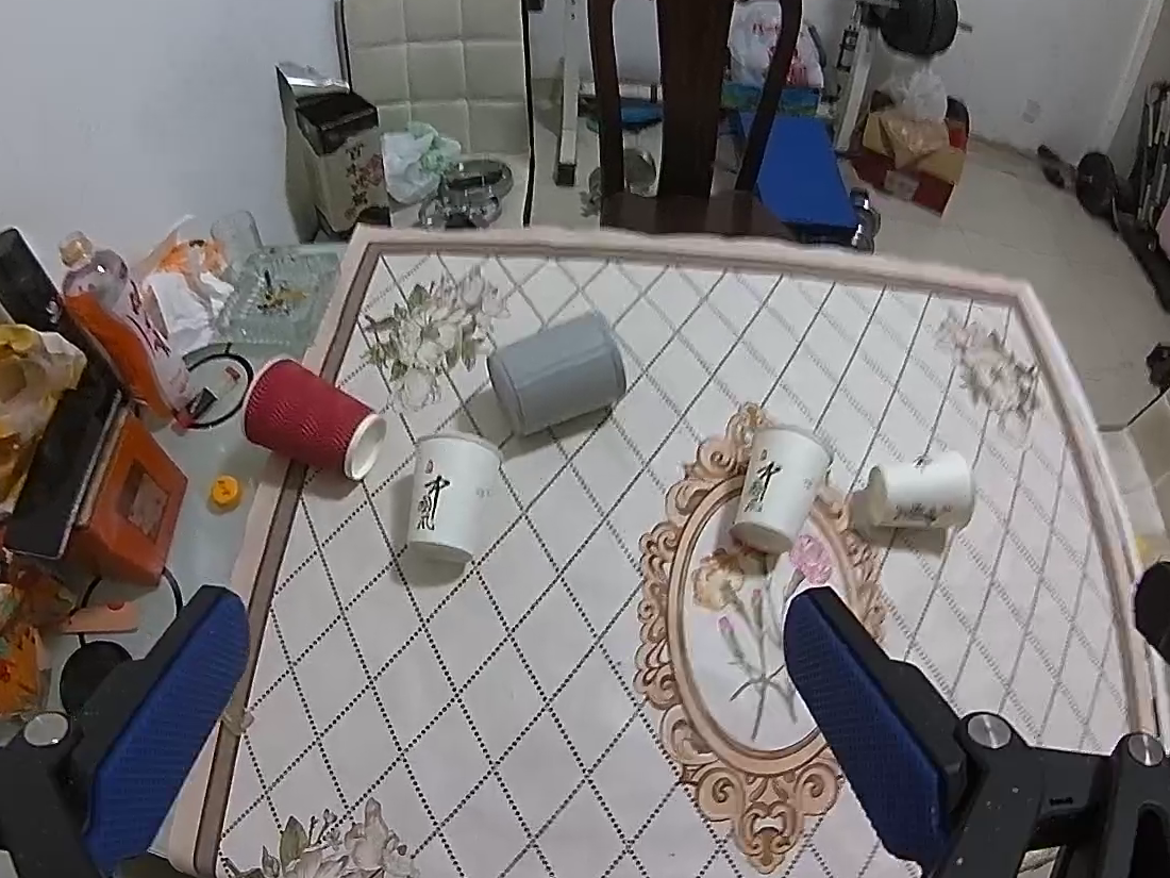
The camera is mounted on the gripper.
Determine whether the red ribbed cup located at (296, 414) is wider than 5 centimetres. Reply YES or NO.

YES

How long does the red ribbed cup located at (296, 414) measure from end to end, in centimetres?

Somewhere around 12.6 centimetres.

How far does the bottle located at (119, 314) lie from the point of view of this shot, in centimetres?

The depth is 51.6 centimetres.

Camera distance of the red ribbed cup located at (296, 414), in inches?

I'd estimate 21.1 inches.

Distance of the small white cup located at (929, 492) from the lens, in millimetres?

It's 473 millimetres away.

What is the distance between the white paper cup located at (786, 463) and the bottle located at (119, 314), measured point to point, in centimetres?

Roughly 59.2 centimetres.

